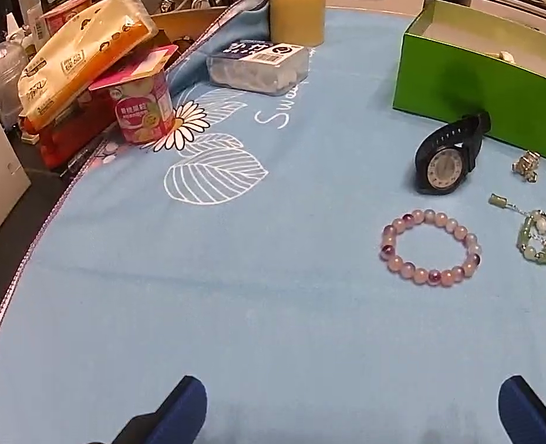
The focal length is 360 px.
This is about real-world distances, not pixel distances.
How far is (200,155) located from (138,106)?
7.1 cm

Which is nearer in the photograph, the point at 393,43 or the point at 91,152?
the point at 91,152

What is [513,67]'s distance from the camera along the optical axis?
213mm

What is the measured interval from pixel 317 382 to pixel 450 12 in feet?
1.463

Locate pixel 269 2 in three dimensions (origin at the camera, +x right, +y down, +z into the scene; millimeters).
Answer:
(-19, -272, 388)

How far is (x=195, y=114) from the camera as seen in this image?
0.307 meters

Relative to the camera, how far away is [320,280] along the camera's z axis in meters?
0.183

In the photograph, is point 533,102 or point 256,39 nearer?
point 533,102

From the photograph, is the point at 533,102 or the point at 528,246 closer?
the point at 528,246

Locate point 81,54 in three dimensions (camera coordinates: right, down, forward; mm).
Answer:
(-157, -135, 235)

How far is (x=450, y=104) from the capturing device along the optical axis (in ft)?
0.875

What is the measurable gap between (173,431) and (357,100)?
0.296 metres

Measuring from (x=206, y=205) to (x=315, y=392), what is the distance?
13.4cm

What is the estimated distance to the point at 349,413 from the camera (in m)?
0.135

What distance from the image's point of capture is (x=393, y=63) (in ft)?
1.213

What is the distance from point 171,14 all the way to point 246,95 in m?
0.183

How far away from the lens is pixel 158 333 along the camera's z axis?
171 mm

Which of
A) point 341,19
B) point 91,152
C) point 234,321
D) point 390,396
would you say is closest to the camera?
point 390,396

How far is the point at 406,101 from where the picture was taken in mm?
286

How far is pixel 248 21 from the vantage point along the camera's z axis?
36.3cm

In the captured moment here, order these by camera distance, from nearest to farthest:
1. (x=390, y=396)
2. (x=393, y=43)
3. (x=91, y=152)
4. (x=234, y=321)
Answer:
(x=390, y=396) → (x=234, y=321) → (x=91, y=152) → (x=393, y=43)

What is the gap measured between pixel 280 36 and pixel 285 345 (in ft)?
1.240

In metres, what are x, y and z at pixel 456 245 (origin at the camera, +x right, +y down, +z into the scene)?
(0.106, 0.012, 0.190)
